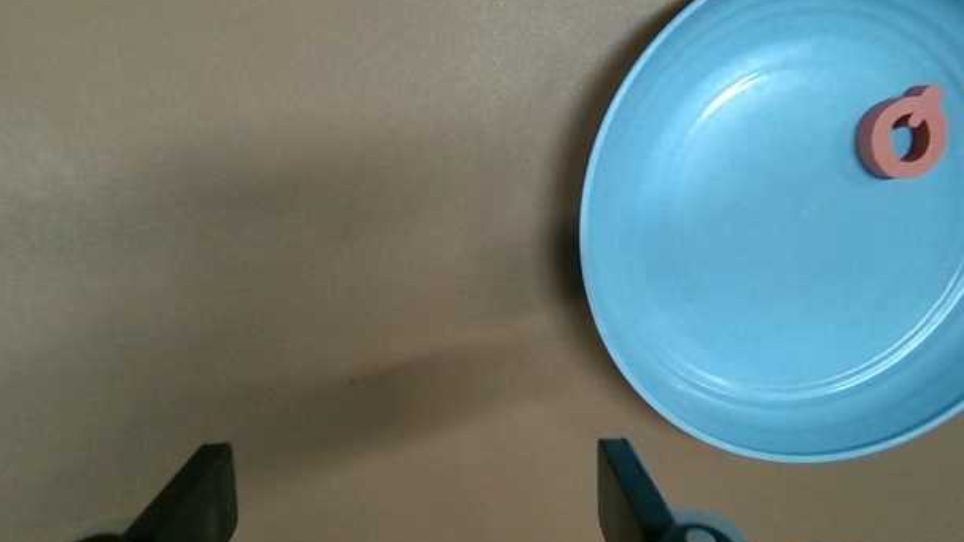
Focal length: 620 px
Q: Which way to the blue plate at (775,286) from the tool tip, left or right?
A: Confirmed: right.
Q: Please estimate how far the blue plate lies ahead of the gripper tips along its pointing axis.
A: 9.0 cm.
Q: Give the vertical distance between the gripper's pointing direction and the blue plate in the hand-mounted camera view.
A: I'd say 2.4 cm up.
